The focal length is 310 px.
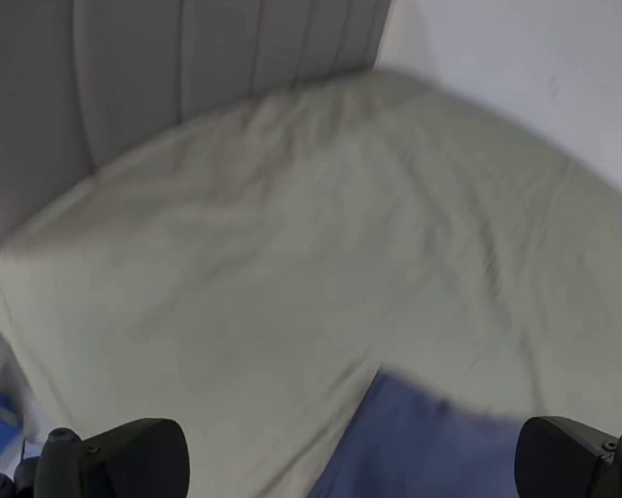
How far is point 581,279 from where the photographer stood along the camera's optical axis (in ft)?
1.145

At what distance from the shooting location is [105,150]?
1.157 ft

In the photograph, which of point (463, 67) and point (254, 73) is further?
point (463, 67)

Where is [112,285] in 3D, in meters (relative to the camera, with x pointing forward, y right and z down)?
(0.255, -0.185, 0.030)

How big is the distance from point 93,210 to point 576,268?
66.9cm

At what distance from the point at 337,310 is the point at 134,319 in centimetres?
17.7

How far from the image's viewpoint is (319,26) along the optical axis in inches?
22.64

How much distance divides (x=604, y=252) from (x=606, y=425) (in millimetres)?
373

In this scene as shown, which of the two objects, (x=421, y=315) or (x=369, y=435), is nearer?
(x=369, y=435)

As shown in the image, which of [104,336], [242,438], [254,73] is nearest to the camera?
[242,438]

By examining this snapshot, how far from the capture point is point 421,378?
0.769 feet

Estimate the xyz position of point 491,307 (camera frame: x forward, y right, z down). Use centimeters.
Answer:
(29.3, 19.3, 6.1)

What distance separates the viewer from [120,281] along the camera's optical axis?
0.259 metres

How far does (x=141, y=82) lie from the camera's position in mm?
347

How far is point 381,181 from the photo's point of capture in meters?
0.417

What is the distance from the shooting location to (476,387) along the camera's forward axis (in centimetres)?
23.0

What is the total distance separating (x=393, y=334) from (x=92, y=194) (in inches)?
15.01

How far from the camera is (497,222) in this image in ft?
1.313

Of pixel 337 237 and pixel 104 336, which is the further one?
pixel 337 237

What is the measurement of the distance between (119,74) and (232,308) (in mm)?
325

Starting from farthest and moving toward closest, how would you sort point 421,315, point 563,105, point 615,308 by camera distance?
point 563,105 > point 615,308 > point 421,315

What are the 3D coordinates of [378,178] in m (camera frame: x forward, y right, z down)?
(0.420, 0.092, -0.098)

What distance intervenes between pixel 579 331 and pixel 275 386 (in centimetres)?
36.5
